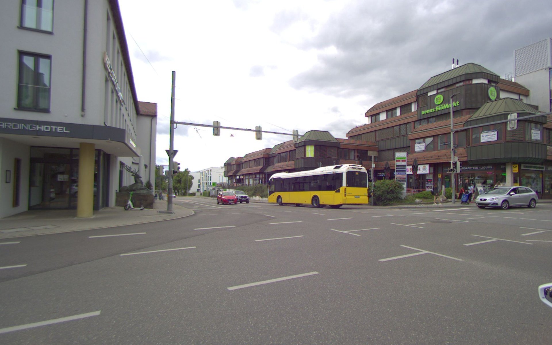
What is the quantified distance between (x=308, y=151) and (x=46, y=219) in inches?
1362

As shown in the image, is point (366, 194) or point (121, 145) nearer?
point (121, 145)

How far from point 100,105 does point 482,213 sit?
62.8 feet

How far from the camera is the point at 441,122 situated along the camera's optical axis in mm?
32459

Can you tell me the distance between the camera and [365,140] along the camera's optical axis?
1892 inches

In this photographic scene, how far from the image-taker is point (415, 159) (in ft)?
112

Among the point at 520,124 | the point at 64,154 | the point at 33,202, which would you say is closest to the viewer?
the point at 33,202

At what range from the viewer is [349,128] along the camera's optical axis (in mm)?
55889

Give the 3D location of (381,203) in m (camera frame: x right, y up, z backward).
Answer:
(8.84, -2.37, -24.17)

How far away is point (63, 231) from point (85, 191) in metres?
3.97

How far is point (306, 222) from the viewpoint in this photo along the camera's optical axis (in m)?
11.0

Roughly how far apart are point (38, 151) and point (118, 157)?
195 inches

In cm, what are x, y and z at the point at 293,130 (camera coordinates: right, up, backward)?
(123, 338, -2266)

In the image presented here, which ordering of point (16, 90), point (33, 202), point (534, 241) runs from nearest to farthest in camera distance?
point (534, 241) → point (16, 90) → point (33, 202)

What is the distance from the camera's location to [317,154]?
42.7 m

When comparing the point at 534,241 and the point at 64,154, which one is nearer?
the point at 534,241

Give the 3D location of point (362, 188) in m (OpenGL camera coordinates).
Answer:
(6.46, -1.04, -21.57)

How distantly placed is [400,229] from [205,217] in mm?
8689

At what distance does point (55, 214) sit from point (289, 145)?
38.8m

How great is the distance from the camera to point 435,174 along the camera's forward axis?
32825 millimetres

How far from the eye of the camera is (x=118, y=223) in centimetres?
1112

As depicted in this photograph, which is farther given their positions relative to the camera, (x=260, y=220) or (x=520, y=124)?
(x=520, y=124)

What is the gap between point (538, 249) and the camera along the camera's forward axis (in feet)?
20.2
